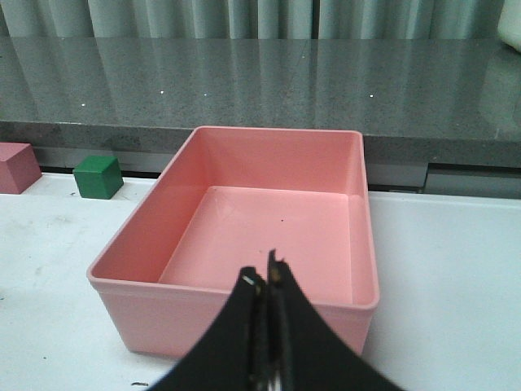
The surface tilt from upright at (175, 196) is 3 degrees.
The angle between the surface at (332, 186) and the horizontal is 89 degrees.
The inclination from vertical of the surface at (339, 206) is 90 degrees.
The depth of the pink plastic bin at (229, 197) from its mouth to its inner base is 98 mm.
